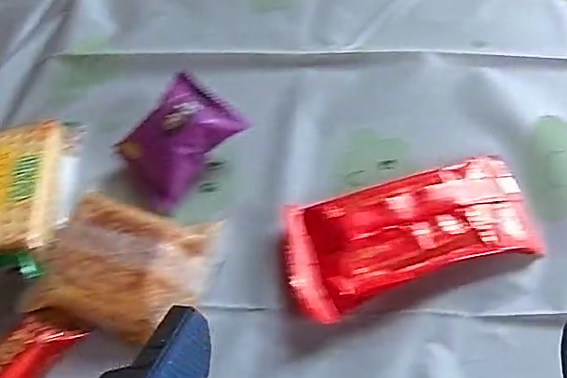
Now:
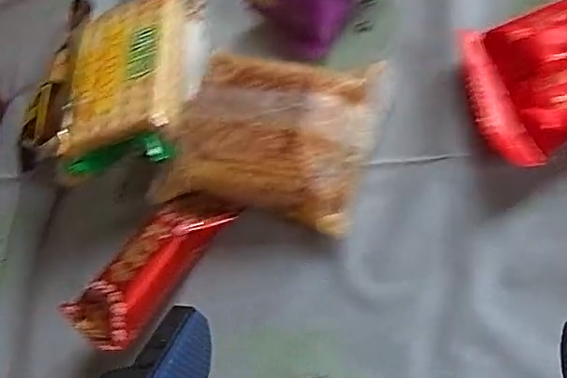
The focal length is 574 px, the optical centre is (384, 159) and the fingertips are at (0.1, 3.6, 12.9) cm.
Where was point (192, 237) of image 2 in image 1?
[51, 346]
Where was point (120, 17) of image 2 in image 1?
[8, 139]
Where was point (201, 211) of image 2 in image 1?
[59, 325]
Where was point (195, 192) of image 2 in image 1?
[54, 307]
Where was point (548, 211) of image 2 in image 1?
[340, 359]
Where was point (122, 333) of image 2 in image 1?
out of view
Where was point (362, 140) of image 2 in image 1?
[197, 285]
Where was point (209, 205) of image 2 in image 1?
[65, 320]
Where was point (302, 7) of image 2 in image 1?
[159, 165]
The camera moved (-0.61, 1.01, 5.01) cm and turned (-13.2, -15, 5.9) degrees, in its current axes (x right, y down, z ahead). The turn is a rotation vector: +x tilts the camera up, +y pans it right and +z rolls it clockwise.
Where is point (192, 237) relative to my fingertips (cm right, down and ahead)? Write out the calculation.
Match in image 1: (51, 346)
Lens distortion: too large to triangulate
Depth by eye ≈ 21.1 cm
Right of the camera ≈ -7.4 cm
Down from the camera ≈ 3.0 cm
Offset = (right, down, depth) − fingertips = (-7.4, 3.0, 21.1) − (0.1, 3.6, 12.9) = (-7.5, -0.6, 8.2) cm
Between the fingers? no
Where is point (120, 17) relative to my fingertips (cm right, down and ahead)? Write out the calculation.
Match in image 1: (8, 139)
Lens distortion: too large to triangulate
Depth by eye ≈ 25.4 cm
Right of the camera ≈ -12.9 cm
Down from the camera ≈ -7.0 cm
Offset = (right, down, depth) − fingertips = (-12.9, -7.0, 25.4) − (0.1, 3.6, 12.9) = (-13.0, -10.6, 12.5) cm
Between the fingers? no
